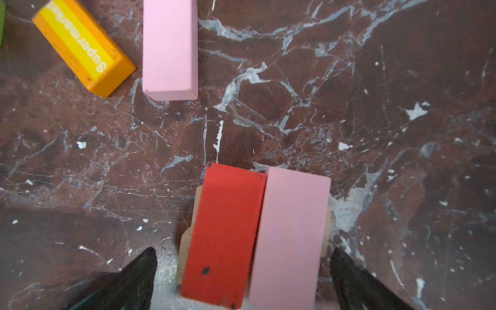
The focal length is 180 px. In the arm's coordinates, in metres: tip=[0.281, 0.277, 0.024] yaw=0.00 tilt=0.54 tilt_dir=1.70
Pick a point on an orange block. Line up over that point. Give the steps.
Orange block: at (80, 45)
Where the gripper would land: (240, 256)
Gap right in the image: about -0.096 m
Gap up in the image: about 0.114 m
Image right, in the arm's axes = (cos(yaw), sin(yaw)) = (cos(0.00), sin(0.00)) = (1.000, 0.000)
Image up, in the arm's axes = (-sin(yaw), cos(yaw)) = (0.000, 1.000)
Move = gap right * image right + gap up * image up = -0.096 * (1.000, 0.000) + 0.114 * (0.000, 1.000) = (-0.096, 0.114) m
Goal = tip + move = (0.281, 0.277) + (-0.096, 0.114) = (0.185, 0.391) m
Distance to move = sqrt((-0.096)^2 + 0.114^2) = 0.149 m
Lined up before moving (within 0.02 m)? 0.149 >= 0.02, so no
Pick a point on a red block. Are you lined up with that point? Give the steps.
Red block: at (225, 228)
Where the gripper would land: (240, 256)
Gap right in the image: about -0.006 m
Gap up in the image: about 0.018 m
Image right, in the arm's axes = (cos(yaw), sin(yaw)) = (cos(0.00), sin(0.00)) = (1.000, 0.000)
Image up, in the arm's axes = (-sin(yaw), cos(yaw)) = (0.000, 1.000)
Move = gap right * image right + gap up * image up = -0.006 * (1.000, 0.000) + 0.018 * (0.000, 1.000) = (-0.006, 0.018) m
Goal = tip + move = (0.281, 0.277) + (-0.006, 0.018) = (0.275, 0.295) m
Distance to move = sqrt((-0.006)^2 + 0.018^2) = 0.019 m
Lined up (within 0.02 m)? 0.019 < 0.02, so yes
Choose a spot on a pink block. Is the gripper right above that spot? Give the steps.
Pink block: at (290, 230)
Where the gripper would land: (240, 256)
Gap right in the image: about 0.024 m
Gap up in the image: about 0.017 m
Image right, in the arm's axes = (cos(yaw), sin(yaw)) = (cos(0.00), sin(0.00)) = (1.000, 0.000)
Image up, in the arm's axes = (-sin(yaw), cos(yaw)) = (0.000, 1.000)
Move = gap right * image right + gap up * image up = 0.024 * (1.000, 0.000) + 0.017 * (0.000, 1.000) = (0.024, 0.017) m
Goal = tip + move = (0.281, 0.277) + (0.024, 0.017) = (0.305, 0.294) m
Distance to move = sqrt(0.024^2 + 0.017^2) = 0.029 m
Lined up (within 0.02 m)? 0.029 >= 0.02, so no
